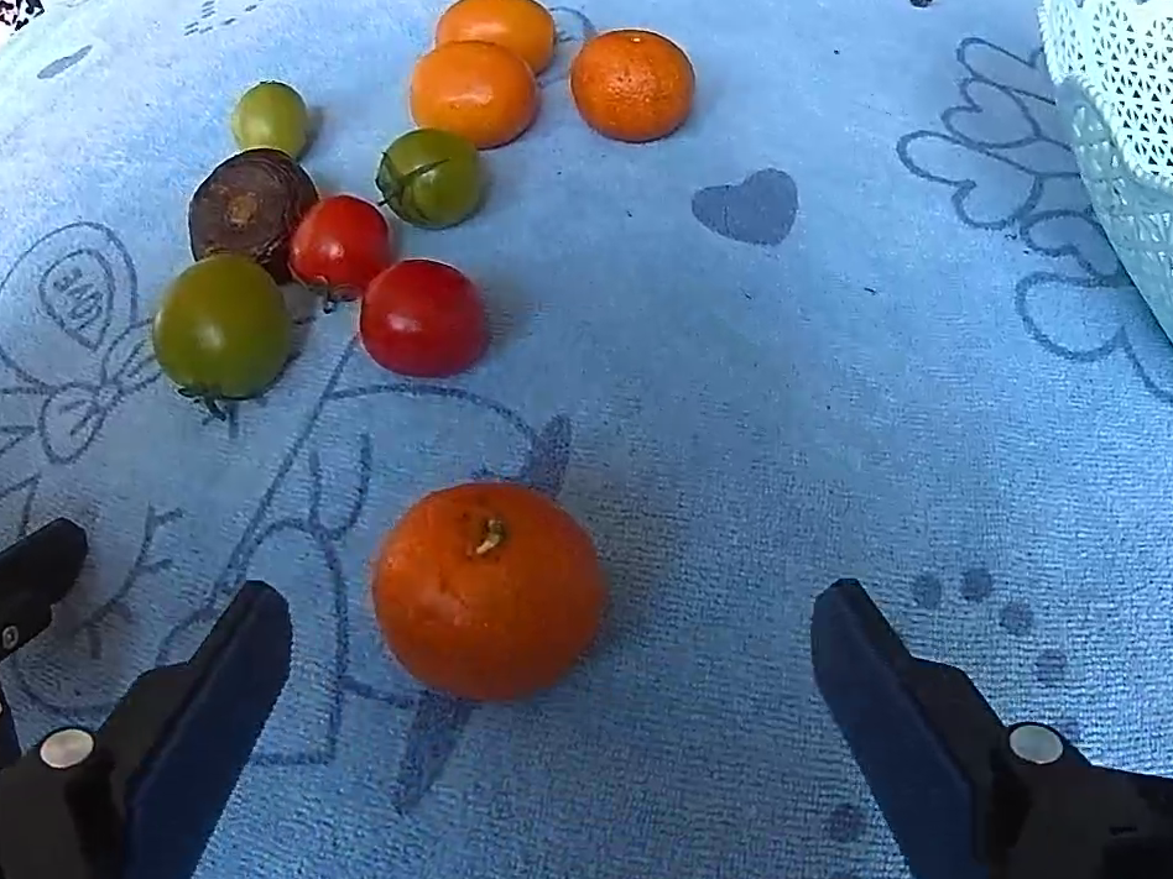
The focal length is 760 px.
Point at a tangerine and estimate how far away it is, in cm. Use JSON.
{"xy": [488, 581], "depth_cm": 11.6}
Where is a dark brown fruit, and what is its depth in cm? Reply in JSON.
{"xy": [246, 207], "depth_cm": 19.9}
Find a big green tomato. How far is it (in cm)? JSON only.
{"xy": [219, 319], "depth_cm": 16.5}
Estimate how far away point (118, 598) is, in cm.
15.0
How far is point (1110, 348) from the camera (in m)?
0.162
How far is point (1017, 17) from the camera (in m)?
0.285
